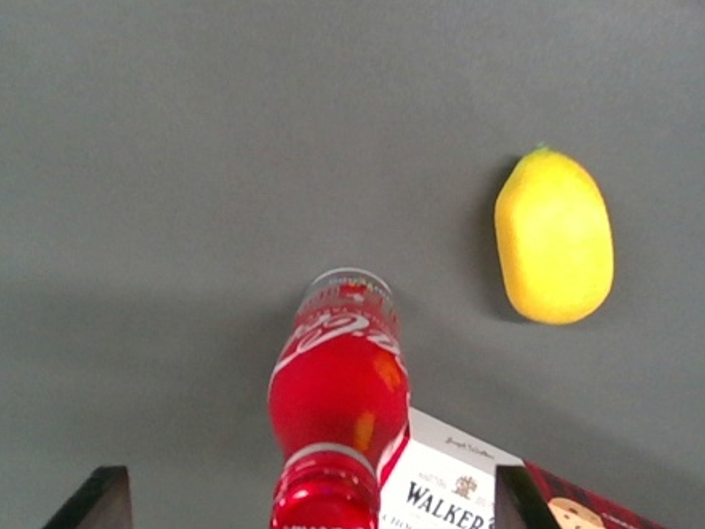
Please determine how far apart the surface at (477, 303) and the surface at (572, 166) are. In centimeters, please.
Answer: Approximately 8.7 centimetres.
Please determine how far apart the surface at (458, 492) and the surface at (561, 206) are. In centimeters, please.
Answer: Approximately 14.8 centimetres.
Please determine how far apart the surface at (110, 164) and the surface at (325, 314) are. In centimeters, please.
Answer: Approximately 15.0 centimetres.
Which of the surface at (477, 303) and the surface at (572, 166) is at the front, depth-wise?
Answer: The surface at (572, 166) is closer to the camera.
Give me the range from the camera to the surface at (561, 206). In centimeters, please.
Answer: It's 27.6 centimetres away.
